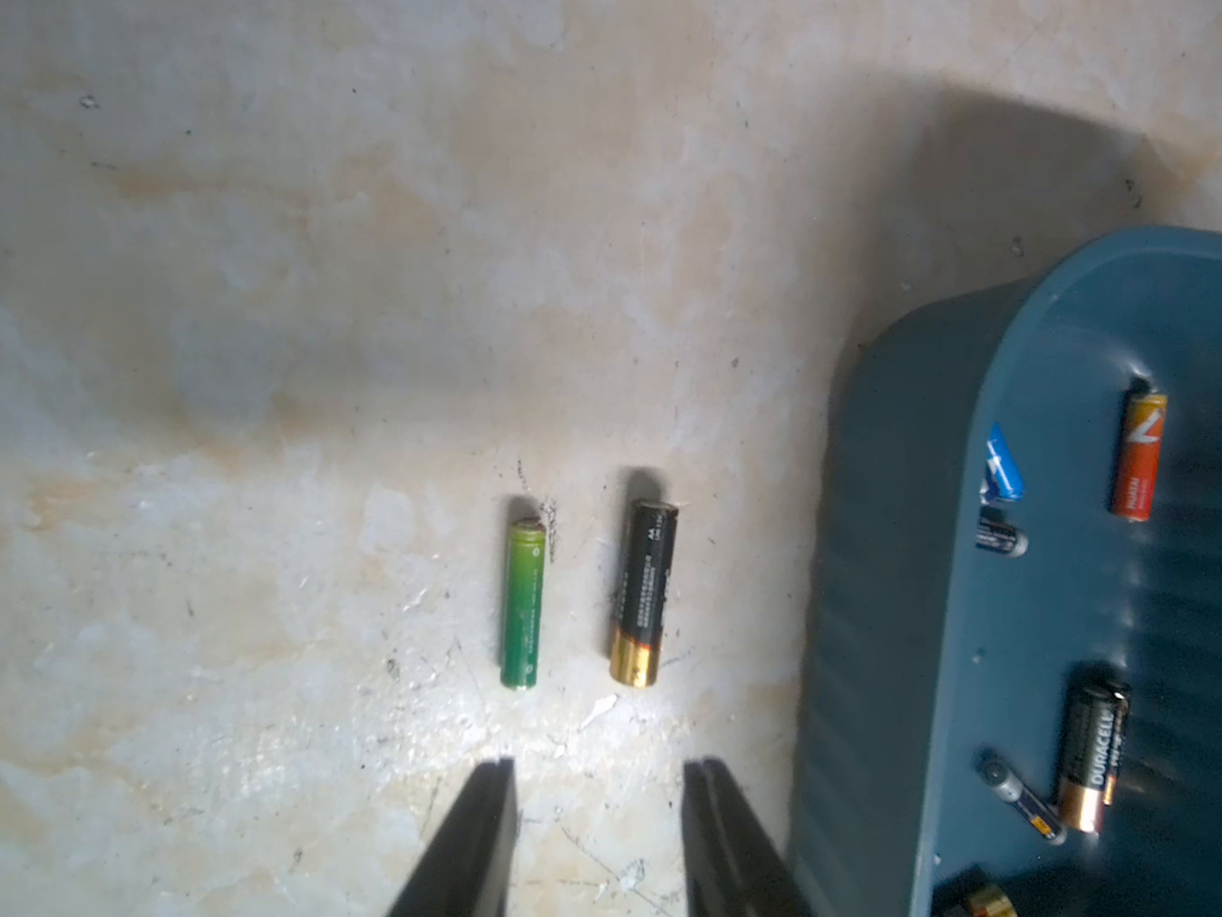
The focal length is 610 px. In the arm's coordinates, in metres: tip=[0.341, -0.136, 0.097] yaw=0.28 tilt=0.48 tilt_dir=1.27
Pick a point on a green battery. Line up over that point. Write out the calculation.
Green battery: at (524, 580)
Going straight down, the gripper lands at: (539, 623)
Gap right in the picture ≈ -0.004 m
Gap up in the picture ≈ 0.012 m
Picture right, in the arm's axes = (cos(yaw), sin(yaw)) = (cos(0.28), sin(0.28)) = (0.961, 0.276)
Picture up, in the arm's axes = (-sin(yaw), cos(yaw)) = (-0.276, 0.961)
Move = gap right × picture right + gap up × picture up = -0.004 × (0.961, 0.276) + 0.012 × (-0.276, 0.961) = (-0.007, 0.010) m
Target = tip + move = (0.341, -0.136) + (-0.007, 0.010) = (0.334, -0.126) m
Distance to move = √((-0.007)² + 0.010²) = 0.012 m
Lined up before moving (within 0.02 m)? 0.012 < 0.02, so yes
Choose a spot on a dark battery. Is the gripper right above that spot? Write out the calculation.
Dark battery: at (651, 531)
Going straight down, the gripper lands at: (539, 623)
Gap right in the picture ≈ 0.031 m
Gap up in the picture ≈ 0.023 m
Picture right, in the arm's axes = (cos(yaw), sin(yaw)) = (cos(0.28), sin(0.28)) = (0.961, 0.276)
Picture up, in the arm's axes = (-sin(yaw), cos(yaw)) = (-0.276, 0.961)
Move = gap right × picture right + gap up × picture up = 0.031 × (0.961, 0.276) + 0.023 × (-0.276, 0.961) = (0.023, 0.031) m
Target = tip + move = (0.341, -0.136) + (0.023, 0.031) = (0.364, -0.105) m
Distance to move = √(0.023² + 0.031²) = 0.039 m
Lined up (within 0.02 m)? 0.039 ≥ 0.02, so no
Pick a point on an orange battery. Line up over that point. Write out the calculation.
Orange battery: at (1147, 406)
Going straight down, the gripper lands at: (539, 623)
Gap right in the picture ≈ 0.215 m
Gap up in the picture ≈ 0.054 m
Picture right, in the arm's axes = (cos(yaw), sin(yaw)) = (cos(0.28), sin(0.28)) = (0.961, 0.276)
Picture up, in the arm's axes = (-sin(yaw), cos(yaw)) = (-0.276, 0.961)
Move = gap right × picture right + gap up × picture up = 0.215 × (0.961, 0.276) + 0.054 × (-0.276, 0.961) = (0.192, 0.111) m
Target = tip + move = (0.341, -0.136) + (0.192, 0.111) = (0.533, -0.025) m
Distance to move = √(0.192² + 0.111²) = 0.222 m
Lined up before moving (within 0.02 m)? 0.222 ≥ 0.02, so no
